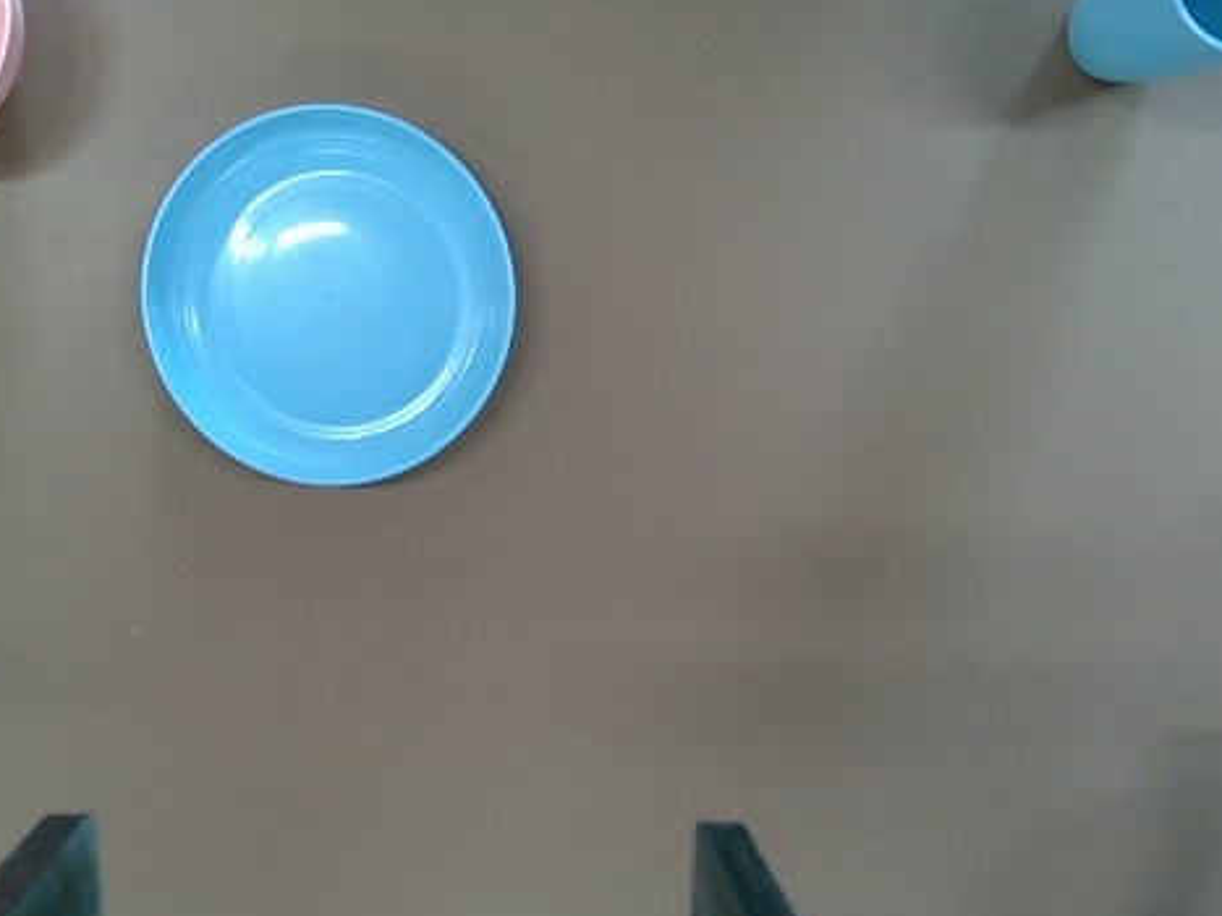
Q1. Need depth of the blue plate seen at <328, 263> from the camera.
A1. 21.9 inches.

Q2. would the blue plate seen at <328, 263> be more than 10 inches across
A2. Nope.

